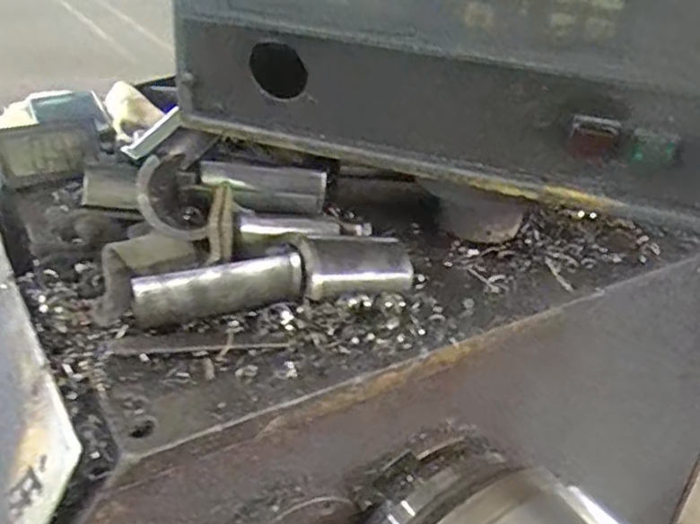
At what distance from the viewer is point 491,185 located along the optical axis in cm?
43.9

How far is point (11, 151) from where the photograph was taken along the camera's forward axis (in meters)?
0.623

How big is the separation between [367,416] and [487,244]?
0.200m

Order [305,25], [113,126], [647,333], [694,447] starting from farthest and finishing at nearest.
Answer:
1. [694,447]
2. [113,126]
3. [647,333]
4. [305,25]

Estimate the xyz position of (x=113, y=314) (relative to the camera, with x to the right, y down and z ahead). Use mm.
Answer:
(-151, 34, 421)

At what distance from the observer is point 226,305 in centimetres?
43.4

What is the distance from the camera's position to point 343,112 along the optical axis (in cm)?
45.4

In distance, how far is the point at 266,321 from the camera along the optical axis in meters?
0.438

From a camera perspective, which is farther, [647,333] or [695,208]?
[647,333]

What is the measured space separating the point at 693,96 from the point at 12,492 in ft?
1.441

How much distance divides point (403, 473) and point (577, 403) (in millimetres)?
213

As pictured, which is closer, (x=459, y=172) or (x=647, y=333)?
(x=459, y=172)

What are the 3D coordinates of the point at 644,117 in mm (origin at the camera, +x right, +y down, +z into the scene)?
(171, -84, 383)

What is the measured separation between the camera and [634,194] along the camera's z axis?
0.410 metres

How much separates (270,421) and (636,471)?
50.7 centimetres

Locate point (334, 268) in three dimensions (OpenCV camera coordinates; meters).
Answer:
(-0.011, 0.005, 0.464)

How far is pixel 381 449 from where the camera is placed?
454mm

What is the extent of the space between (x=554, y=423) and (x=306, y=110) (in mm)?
352

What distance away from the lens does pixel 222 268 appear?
0.426m

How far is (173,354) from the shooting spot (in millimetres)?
410

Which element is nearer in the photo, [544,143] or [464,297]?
[544,143]

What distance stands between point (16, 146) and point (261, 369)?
375mm

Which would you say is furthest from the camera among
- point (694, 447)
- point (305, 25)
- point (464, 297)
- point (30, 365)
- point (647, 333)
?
point (694, 447)
